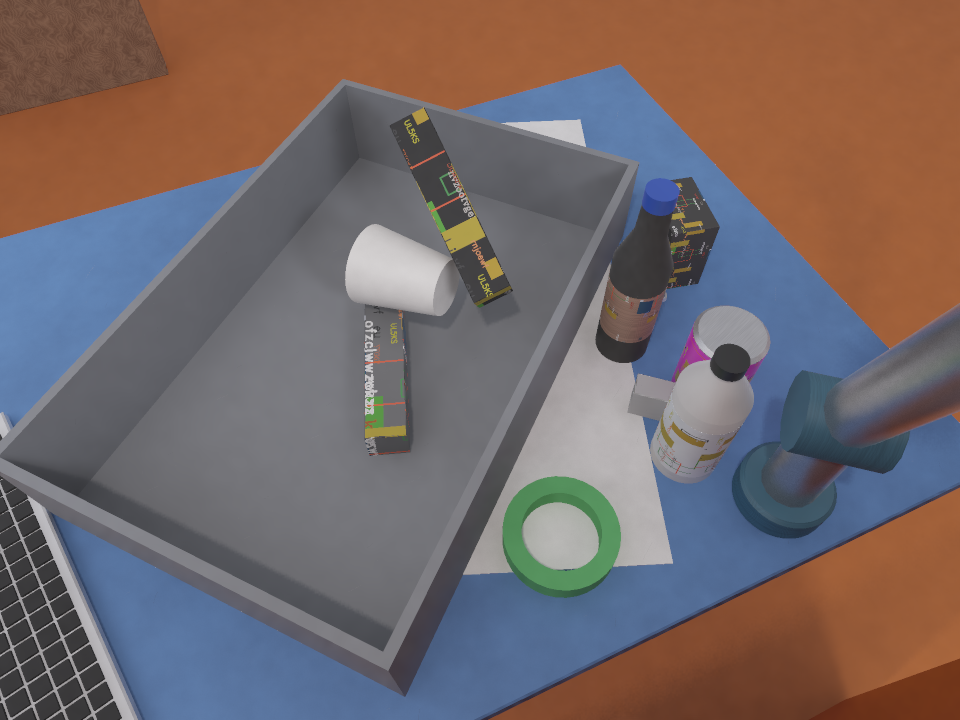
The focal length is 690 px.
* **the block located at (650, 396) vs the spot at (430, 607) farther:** the block located at (650, 396)
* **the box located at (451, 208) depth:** 69 centimeters
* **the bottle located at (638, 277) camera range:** 67 centimeters
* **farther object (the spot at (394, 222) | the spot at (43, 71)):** the spot at (43, 71)
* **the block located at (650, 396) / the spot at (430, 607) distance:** 31 centimeters
